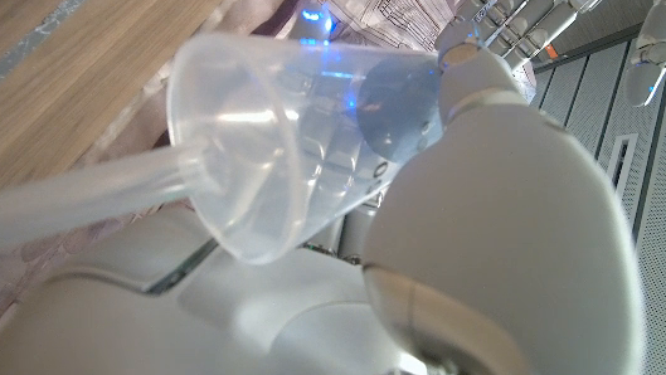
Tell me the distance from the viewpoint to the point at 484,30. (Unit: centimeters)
about 25.1 centimeters
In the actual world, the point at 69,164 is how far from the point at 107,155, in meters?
about 0.048 meters
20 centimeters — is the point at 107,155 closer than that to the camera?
no
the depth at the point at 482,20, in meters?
about 0.251 meters
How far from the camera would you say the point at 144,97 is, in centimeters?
about 50.5 centimeters
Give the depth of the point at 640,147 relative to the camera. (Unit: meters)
about 1.204 meters
